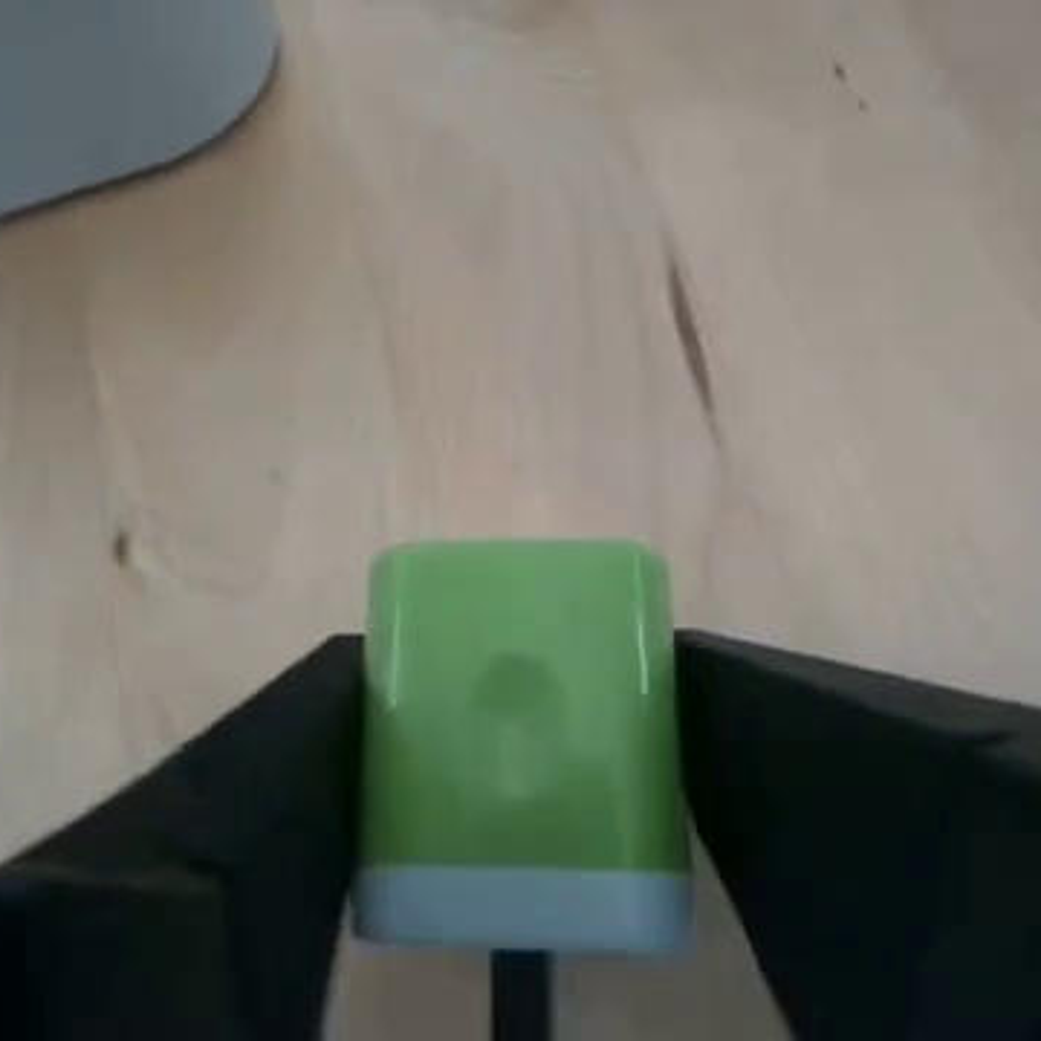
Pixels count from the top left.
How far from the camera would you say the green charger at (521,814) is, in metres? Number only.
0.088
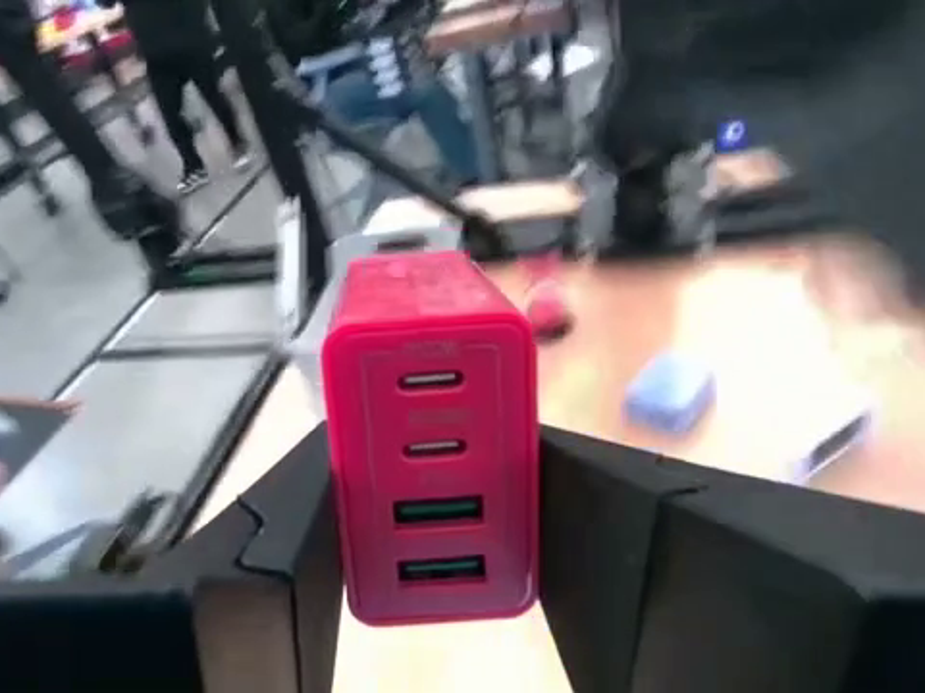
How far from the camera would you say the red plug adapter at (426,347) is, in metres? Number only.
0.077
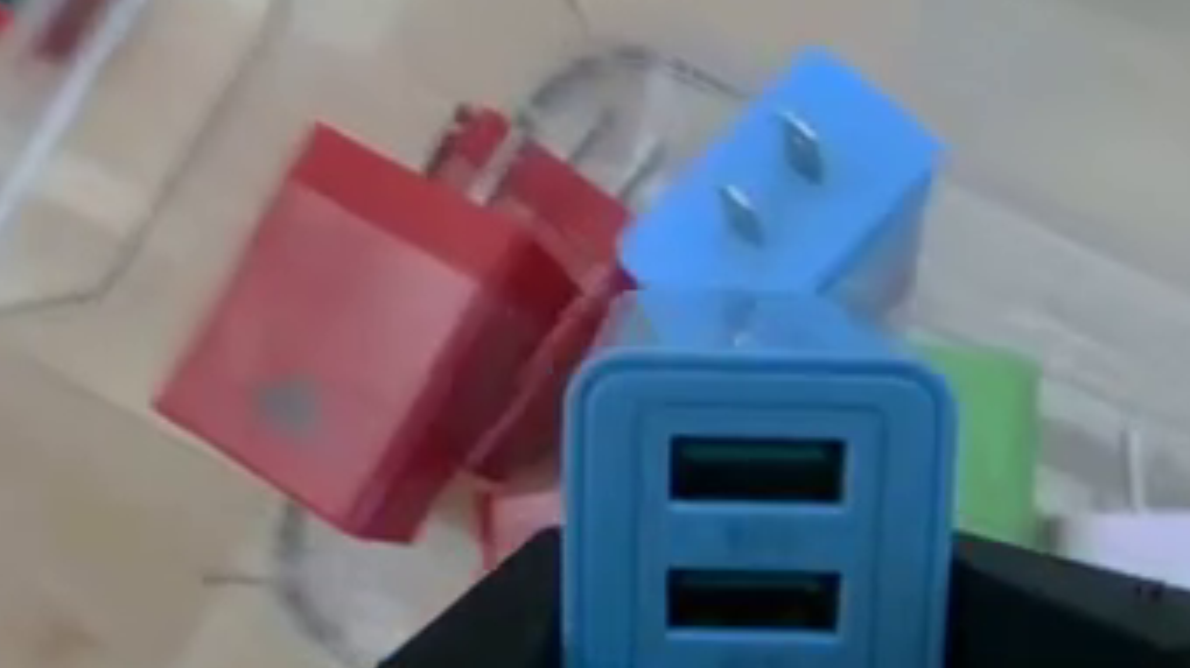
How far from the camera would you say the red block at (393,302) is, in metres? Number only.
0.182
